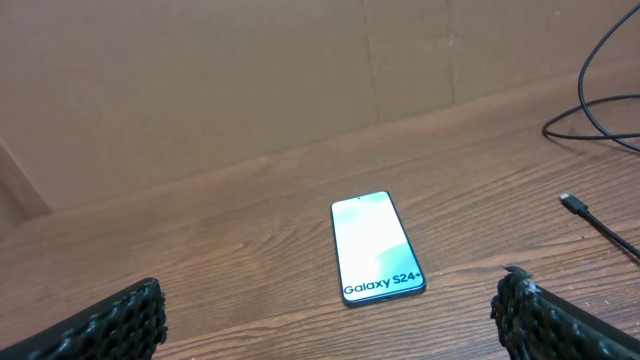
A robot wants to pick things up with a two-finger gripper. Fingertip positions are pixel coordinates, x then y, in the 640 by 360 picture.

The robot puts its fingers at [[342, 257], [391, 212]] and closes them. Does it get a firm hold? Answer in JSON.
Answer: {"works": false, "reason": "too_narrow"}

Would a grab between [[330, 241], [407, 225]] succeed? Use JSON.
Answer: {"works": true}

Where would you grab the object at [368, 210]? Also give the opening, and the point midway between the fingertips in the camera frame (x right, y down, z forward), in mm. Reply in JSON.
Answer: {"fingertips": [[330, 250], [411, 232]], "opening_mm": 90, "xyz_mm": [54, 66, 353]}

